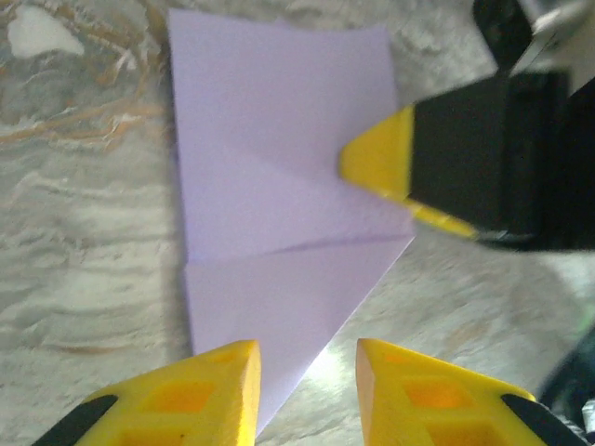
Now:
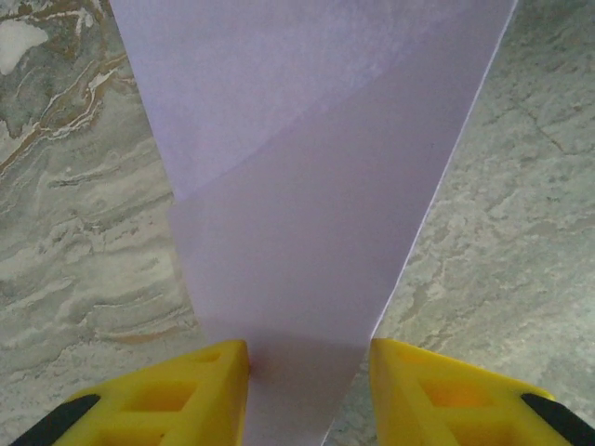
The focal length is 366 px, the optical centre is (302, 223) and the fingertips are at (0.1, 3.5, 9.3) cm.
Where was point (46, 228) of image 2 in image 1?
[17, 226]
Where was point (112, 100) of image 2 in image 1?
[133, 141]
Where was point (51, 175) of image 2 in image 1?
[42, 177]
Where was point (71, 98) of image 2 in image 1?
[90, 117]
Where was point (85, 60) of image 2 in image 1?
[116, 94]
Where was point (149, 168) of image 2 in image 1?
[148, 210]
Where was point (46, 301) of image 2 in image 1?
out of view
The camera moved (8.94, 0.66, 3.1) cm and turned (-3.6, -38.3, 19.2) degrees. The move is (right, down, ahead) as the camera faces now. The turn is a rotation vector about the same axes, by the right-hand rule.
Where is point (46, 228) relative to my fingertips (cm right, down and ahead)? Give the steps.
Match in image 1: (17, 226)
Lens distortion: small
Without the rotation = (17, 226) rotated by (3.6, 38.3, -19.2) degrees = (310, 242)
Parallax in x = 310 - 46 = 264 px
Pixels from centre = 310 - 302 = 8 px
Depth = (focal length × move right - pixels from centre × move ahead) / parallax = (366 × 8.94 - 8 × 3.1) / 264 = (3272.04 - 24.8) / 264 = 3247.24 / 264 = 12.3 cm
Right of the camera = (x - centre x) × depth / focal length = (46 - 302) × 12.3 / 366 = -8.6 cm
Down from the camera = (y - centre y) × depth / focal length = (228 - 223) × 12.3 / 366 = 0.2 cm
Offset = (right, down, depth) - fingertips = (-8.6, 0.2, 12.3) - (0.1, 3.5, 9.3) = (-8.7, -3.3, 3.0) cm
Would closing now pinch that exact spot? no
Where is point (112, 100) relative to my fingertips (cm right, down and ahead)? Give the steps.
Match in image 1: (133, 141)
Lens distortion: small
Without the rotation = (133, 141) rotated by (3.6, 38.3, -19.2) degrees = (365, 140)
Parallax in x = 365 - 112 = 253 px
Pixels from centre = 365 - 302 = 63 px
Depth = (focal length × move right - pixels from centre × move ahead) / parallax = (366 × 8.94 - 63 × 3.1) / 253 = (3272.04 - 195.3) / 253 = 3076.74 / 253 = 12.2 cm
Right of the camera = (x - centre x) × depth / focal length = (112 - 302) × 12.2 / 366 = -6.3 cm
Down from the camera = (y - centre y) × depth / focal length = (100 - 223) × 12.2 / 366 = -4.1 cm
Offset = (right, down, depth) - fingertips = (-6.3, -4.1, 12.2) - (0.1, 3.5, 9.3) = (-6.4, -7.6, 2.9) cm
Would closing now pinch that exact spot? no
